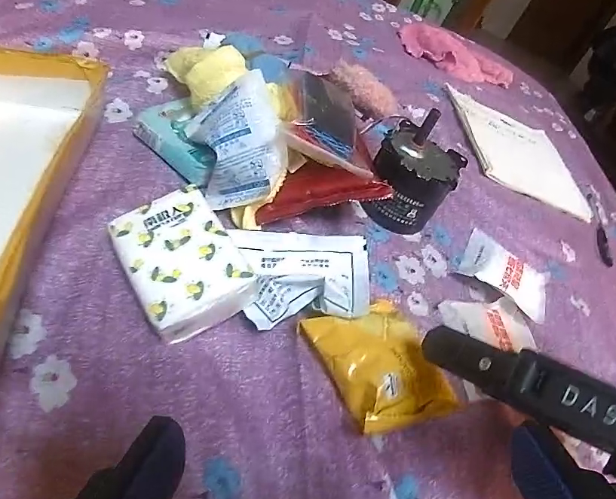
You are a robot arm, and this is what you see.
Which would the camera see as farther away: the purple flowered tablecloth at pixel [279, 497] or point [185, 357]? Point [185, 357].
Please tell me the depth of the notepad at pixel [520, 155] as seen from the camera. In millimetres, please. 509 millimetres.
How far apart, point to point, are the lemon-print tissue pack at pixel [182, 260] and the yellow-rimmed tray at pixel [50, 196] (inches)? 3.1 inches.
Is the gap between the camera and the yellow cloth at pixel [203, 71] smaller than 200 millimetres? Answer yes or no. No.
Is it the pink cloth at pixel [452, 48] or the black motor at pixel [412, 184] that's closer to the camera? The black motor.
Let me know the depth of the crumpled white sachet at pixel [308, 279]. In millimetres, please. 246 millimetres.
